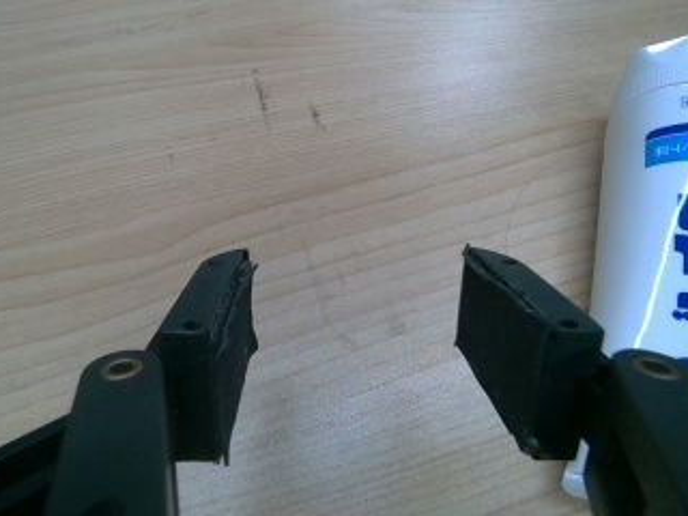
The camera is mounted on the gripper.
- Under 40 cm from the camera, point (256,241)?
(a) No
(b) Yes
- (b)
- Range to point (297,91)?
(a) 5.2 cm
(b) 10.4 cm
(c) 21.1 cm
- (c)
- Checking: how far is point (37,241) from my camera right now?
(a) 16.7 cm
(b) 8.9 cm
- (a)
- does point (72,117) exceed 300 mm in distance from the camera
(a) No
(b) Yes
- (a)
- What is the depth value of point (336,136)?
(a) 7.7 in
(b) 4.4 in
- (a)
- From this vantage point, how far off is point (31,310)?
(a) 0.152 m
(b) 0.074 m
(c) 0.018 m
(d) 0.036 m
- (a)
